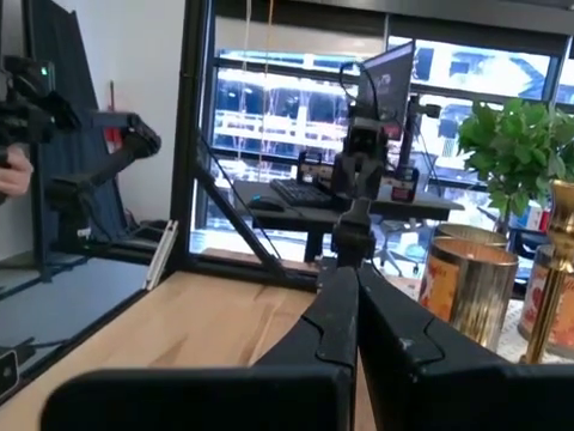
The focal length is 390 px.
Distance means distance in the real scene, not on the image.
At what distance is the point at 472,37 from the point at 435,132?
0.913m

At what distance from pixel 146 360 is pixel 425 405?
0.547 metres

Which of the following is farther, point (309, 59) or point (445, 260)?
point (309, 59)

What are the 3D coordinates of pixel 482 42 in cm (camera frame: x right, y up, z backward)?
(176.7, 156.6, -333.0)

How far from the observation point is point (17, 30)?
274.7 centimetres

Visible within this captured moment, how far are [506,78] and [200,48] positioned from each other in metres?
3.535

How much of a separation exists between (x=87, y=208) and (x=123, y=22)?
3.167 m

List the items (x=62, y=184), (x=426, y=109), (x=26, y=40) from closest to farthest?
1. (x=62, y=184)
2. (x=426, y=109)
3. (x=26, y=40)

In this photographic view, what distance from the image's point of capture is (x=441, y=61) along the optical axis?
3432 mm

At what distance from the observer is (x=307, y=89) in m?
3.598

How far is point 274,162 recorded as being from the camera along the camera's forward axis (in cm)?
377.0

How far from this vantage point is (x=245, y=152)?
3.798 meters

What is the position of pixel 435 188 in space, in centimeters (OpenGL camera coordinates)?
(138.2, 25.0, -347.5)

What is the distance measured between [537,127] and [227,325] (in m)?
0.572

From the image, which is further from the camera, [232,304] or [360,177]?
[232,304]

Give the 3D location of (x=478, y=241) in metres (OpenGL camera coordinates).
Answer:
(0.178, -0.024, -0.343)

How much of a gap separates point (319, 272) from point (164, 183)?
10.028ft

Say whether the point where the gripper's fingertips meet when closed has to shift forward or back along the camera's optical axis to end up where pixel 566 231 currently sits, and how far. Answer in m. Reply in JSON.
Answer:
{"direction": "forward", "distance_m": 0.074}

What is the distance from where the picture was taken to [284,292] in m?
0.791

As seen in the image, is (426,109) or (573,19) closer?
(426,109)

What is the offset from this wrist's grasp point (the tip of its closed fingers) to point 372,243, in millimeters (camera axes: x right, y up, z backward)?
(153, -38, -666)

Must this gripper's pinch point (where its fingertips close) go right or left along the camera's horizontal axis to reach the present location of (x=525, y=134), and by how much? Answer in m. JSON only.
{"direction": "right", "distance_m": 0.332}

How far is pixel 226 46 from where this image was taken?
3.673 m

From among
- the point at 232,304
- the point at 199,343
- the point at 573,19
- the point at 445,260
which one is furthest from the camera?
the point at 573,19

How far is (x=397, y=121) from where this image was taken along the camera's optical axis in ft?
4.422

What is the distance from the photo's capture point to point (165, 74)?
3489 millimetres

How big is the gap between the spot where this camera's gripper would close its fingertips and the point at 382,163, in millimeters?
498
